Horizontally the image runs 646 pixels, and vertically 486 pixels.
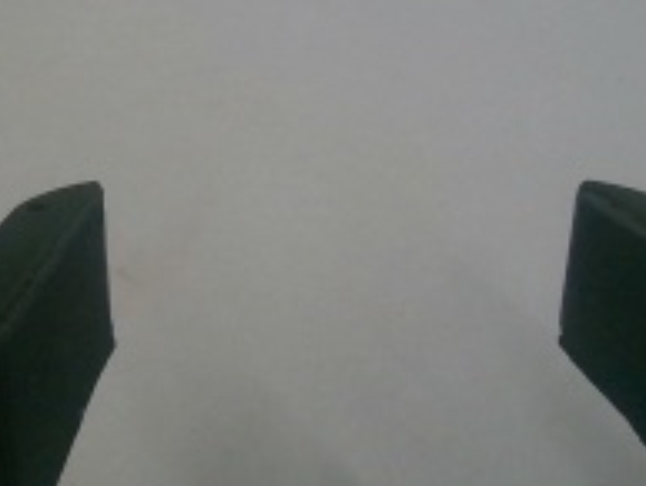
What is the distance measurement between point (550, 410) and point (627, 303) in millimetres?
67

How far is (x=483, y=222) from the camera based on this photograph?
0.615 feet

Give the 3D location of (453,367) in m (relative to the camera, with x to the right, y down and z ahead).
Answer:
(0.027, 0.026, 0.160)

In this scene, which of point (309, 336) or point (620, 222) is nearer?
point (620, 222)

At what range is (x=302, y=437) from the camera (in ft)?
0.488

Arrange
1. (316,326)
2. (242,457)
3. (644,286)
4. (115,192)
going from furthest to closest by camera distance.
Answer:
(115,192), (316,326), (242,457), (644,286)

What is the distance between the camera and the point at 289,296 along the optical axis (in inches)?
6.74

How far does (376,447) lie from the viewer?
5.82 inches

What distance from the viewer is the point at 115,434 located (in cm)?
14.8

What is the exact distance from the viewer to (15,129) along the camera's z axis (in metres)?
0.210

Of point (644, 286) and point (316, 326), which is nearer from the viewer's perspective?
point (644, 286)

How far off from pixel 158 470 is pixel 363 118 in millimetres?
116

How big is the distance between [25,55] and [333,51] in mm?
104

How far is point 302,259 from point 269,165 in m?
0.034

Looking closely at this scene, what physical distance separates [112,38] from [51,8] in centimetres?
3.4

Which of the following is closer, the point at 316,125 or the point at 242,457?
the point at 242,457

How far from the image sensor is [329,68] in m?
0.230

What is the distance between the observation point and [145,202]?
0.190 metres

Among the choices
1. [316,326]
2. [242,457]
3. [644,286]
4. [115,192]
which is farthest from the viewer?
[115,192]

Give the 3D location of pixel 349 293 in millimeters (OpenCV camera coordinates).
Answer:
(6, 11, 173)

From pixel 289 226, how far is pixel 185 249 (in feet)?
0.088

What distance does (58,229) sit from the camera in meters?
0.084

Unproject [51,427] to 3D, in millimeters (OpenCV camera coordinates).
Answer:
(-30, 20, 79)
